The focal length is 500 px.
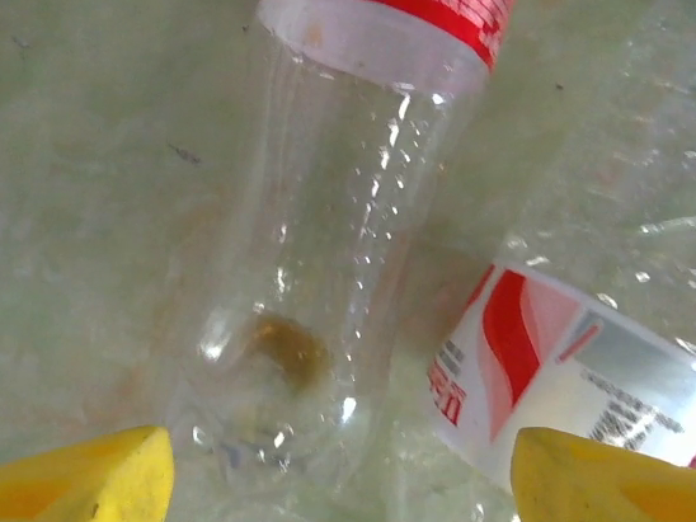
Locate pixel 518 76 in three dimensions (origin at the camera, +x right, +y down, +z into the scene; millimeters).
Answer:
(56, -60, 165)

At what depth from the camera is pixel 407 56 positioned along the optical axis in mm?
110

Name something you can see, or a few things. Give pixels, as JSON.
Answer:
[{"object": "clear red-labelled bottle", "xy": [348, 214]}]

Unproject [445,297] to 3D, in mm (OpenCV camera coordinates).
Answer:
(33, 13, 173)

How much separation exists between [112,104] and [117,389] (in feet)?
0.315

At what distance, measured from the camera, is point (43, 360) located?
6.61 inches

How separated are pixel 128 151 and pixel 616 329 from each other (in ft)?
0.491

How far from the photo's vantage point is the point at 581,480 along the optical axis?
0.231 ft

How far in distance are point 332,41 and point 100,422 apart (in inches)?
5.81

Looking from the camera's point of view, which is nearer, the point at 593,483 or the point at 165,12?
the point at 593,483

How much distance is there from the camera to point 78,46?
15.6 cm

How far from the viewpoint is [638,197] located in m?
0.172

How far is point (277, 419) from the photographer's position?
0.175 meters

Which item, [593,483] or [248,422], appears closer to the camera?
[593,483]

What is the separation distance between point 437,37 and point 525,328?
7.0 centimetres

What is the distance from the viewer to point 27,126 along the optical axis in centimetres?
15.8

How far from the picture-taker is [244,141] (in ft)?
0.534

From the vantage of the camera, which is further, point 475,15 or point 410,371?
point 410,371
